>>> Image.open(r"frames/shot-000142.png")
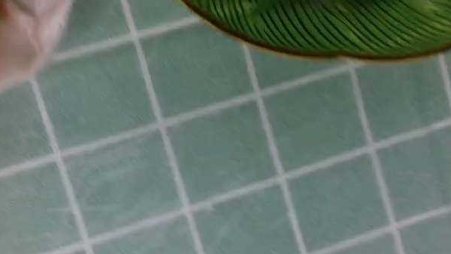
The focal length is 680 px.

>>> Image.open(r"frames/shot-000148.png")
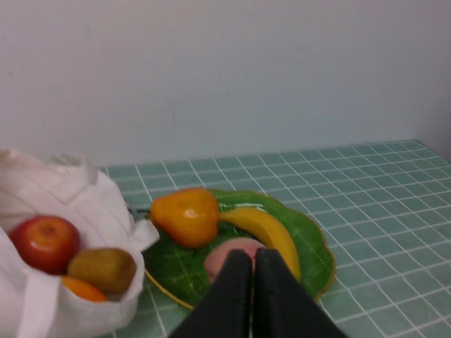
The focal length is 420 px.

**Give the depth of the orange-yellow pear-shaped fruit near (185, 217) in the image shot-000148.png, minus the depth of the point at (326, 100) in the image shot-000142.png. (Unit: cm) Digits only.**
18.9

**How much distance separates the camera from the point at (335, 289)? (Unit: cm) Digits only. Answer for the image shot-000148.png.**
53.4

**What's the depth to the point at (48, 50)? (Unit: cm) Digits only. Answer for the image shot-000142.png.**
21.8

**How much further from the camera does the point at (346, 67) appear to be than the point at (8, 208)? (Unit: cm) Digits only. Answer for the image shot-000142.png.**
4.3

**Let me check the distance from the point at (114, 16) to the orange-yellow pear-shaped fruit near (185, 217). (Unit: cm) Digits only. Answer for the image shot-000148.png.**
29.7

